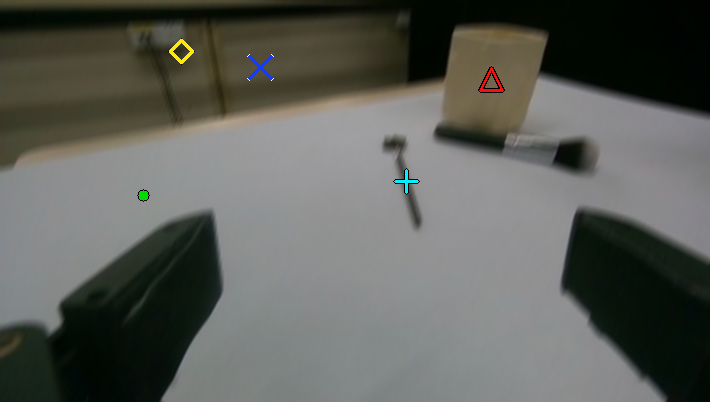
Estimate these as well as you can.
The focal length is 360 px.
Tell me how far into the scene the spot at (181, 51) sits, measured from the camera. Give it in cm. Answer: 131.6
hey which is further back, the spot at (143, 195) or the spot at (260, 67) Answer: spot at (260, 67)
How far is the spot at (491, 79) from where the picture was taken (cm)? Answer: 38.3
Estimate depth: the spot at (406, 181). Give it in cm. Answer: 32.7
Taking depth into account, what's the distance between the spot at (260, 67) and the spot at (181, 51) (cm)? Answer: 30.9
